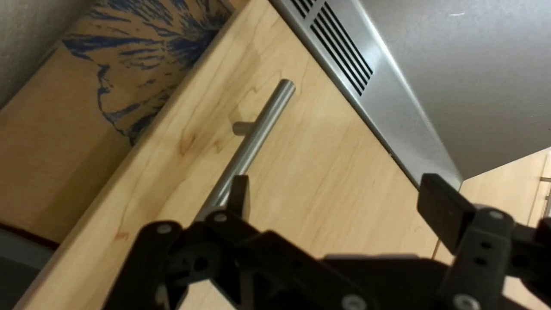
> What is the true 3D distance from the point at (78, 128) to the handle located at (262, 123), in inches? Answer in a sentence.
The real-world distance between the point at (78, 128) and the handle located at (262, 123) is approximately 4.1 inches.
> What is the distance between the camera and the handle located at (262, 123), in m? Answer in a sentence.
The handle located at (262, 123) is at a depth of 0.192 metres.
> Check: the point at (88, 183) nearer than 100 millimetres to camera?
No.
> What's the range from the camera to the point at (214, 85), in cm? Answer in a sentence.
The range from the camera to the point at (214, 85) is 20.2 centimetres.
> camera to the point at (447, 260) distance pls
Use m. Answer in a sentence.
In this image, the depth of the point at (447, 260) is roughly 0.436 metres.
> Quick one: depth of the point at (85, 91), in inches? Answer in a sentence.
In this image, the depth of the point at (85, 91) is roughly 7.0 inches.
